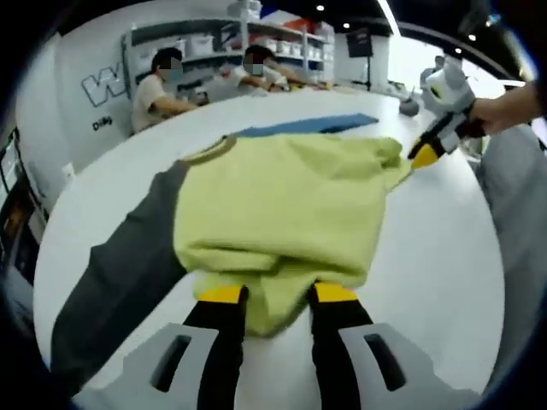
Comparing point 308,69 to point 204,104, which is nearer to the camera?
point 204,104

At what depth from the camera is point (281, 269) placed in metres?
0.13

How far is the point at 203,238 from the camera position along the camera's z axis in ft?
0.48

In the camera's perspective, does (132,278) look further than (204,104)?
No

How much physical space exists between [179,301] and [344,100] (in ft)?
3.21

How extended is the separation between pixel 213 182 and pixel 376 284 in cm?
21.6

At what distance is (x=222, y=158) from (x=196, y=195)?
95 millimetres

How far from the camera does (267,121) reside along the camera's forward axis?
445 mm

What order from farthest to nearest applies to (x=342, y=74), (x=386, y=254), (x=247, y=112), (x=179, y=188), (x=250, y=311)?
1. (x=342, y=74)
2. (x=247, y=112)
3. (x=179, y=188)
4. (x=386, y=254)
5. (x=250, y=311)

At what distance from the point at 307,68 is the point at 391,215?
150.09 inches

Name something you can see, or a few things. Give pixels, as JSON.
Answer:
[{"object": "dark grey sleeve", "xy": [111, 273]}, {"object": "white wall bearing lettering", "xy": [98, 85]}]

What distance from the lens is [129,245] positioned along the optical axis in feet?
0.49

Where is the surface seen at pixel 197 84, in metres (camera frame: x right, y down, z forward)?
(-1.187, -1.785, 2.053)

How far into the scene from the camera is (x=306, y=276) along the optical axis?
12.4 cm

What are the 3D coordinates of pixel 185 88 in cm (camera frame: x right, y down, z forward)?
(-131.1, -167.2, 196.5)

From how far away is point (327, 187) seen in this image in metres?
0.19

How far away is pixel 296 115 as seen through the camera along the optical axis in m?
0.48

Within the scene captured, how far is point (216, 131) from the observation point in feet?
1.36
